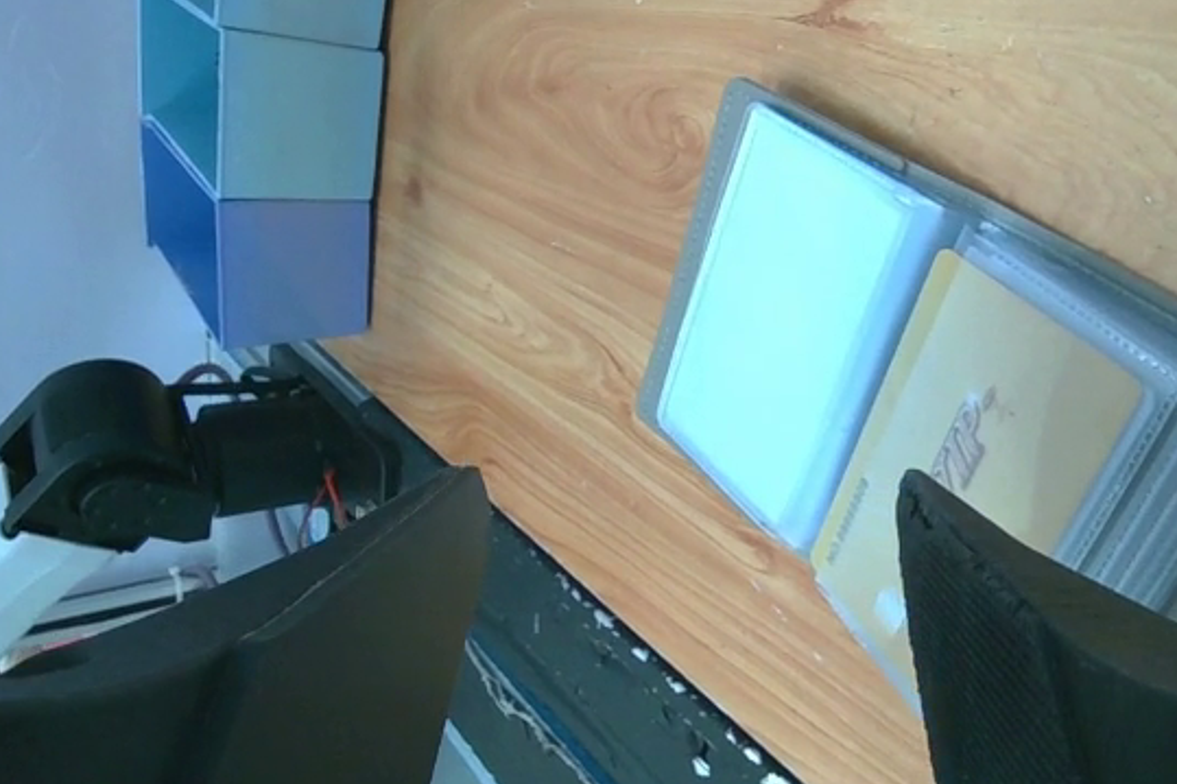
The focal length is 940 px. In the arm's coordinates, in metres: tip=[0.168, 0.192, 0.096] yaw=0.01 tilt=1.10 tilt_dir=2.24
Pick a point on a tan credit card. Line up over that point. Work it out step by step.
Tan credit card: at (1007, 402)
Spot straight below the gripper: (944, 445)
Error right in the image ≈ 0.015 m
Error up in the image ≈ 0.011 m
Image right, in the arm's axes = (cos(yaw), sin(yaw)) = (cos(0.01), sin(0.01)) = (1.000, 0.010)
Image up, in the arm's axes = (-sin(yaw), cos(yaw)) = (-0.010, 1.000)
Move = error right × image right + error up × image up = 0.015 × (1.000, 0.010) + 0.011 × (-0.010, 1.000) = (0.015, 0.011) m
New position = tip + move = (0.168, 0.192) + (0.015, 0.011) = (0.183, 0.203) m
Length of the move = √(0.015² + 0.011²) = 0.019 m
Lined up to begin with (within 0.02 m)? 0.019 < 0.02, so yes
